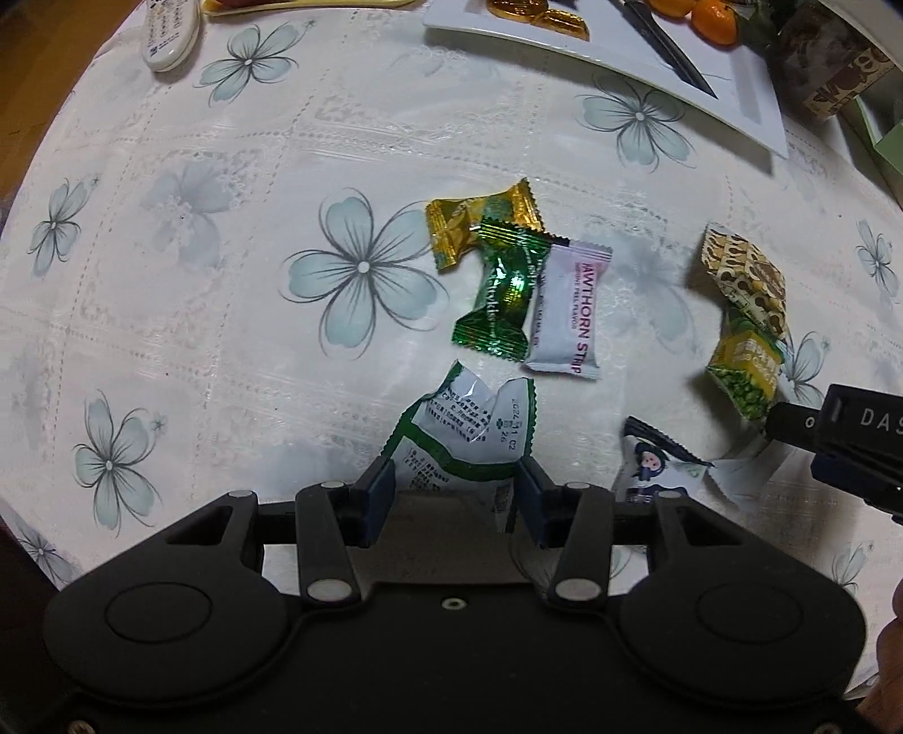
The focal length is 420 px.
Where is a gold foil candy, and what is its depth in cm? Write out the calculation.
Location: (452, 220)
Endpoints: (431, 237), (534, 202)
Span in the image = sqrt((534 - 431)**2 + (237 - 202)**2) = 109 px
True span ~ 5.0 cm
Distance from the camera = focal length * true span / span in the image = 420 * 5.0 / 109 = 19.3 cm
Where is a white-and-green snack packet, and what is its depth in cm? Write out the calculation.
Location: (459, 442)
Endpoints: (395, 427), (521, 456)
Span in the image = sqrt((521 - 395)**2 + (456 - 427)**2) = 129 px
True span ~ 4.6 cm
Distance from the camera = focal length * true span / span in the image = 420 * 4.6 / 129 = 15.0 cm
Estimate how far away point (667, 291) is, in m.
0.20
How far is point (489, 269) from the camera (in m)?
0.18
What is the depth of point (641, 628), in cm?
4.8
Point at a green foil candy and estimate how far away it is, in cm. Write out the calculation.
Location: (512, 250)
Endpoints: (490, 353), (525, 227)
Span in the image = sqrt((525 - 490)**2 + (353 - 227)**2) = 131 px
True span ~ 5.8 cm
Distance from the camera = focal length * true span / span in the image = 420 * 5.8 / 131 = 18.6 cm
